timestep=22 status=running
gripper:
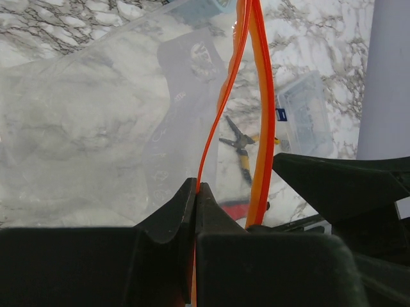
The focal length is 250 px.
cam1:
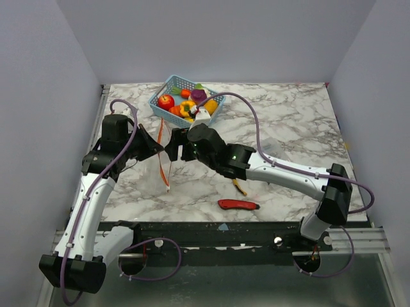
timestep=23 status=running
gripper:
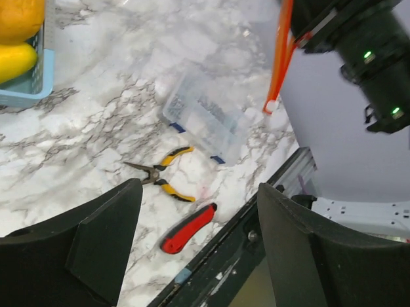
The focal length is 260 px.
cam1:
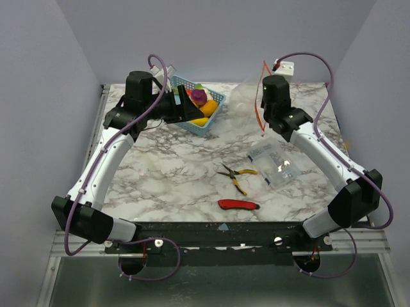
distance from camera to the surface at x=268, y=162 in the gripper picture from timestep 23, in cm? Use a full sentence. The surface at x=268, y=162 in the gripper picture from timestep 23 is at a depth of 72.0 cm.
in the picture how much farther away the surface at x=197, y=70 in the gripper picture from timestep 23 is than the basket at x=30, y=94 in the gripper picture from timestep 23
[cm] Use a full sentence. From the viewpoint, the surface at x=197, y=70 in the gripper picture from timestep 23 is farther than the basket at x=30, y=94 in the gripper picture from timestep 23 by approximately 28.8 cm.
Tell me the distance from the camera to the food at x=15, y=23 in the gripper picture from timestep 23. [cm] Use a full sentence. The food at x=15, y=23 in the gripper picture from timestep 23 sits 28.4 cm from the camera.
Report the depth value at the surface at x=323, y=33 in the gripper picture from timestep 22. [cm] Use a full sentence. Along the camera's viewing axis, the surface at x=323, y=33 in the gripper picture from timestep 22 is 59.6 cm out.
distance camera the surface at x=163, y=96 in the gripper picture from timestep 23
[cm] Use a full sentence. Seen from the camera, the surface at x=163, y=96 in the gripper picture from timestep 23 lies at a depth of 51.9 cm.
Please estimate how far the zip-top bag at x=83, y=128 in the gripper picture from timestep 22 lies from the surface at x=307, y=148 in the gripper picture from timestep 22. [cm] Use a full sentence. The 3D distance between the zip-top bag at x=83, y=128 in the gripper picture from timestep 22 and the surface at x=307, y=148 in the gripper picture from timestep 22 comes to 44.8 cm.
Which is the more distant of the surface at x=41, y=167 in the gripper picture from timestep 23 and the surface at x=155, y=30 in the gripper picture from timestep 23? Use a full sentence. Between the surface at x=41, y=167 in the gripper picture from timestep 23 and the surface at x=155, y=30 in the gripper picture from timestep 23, the one lying at greater depth is the surface at x=155, y=30 in the gripper picture from timestep 23.
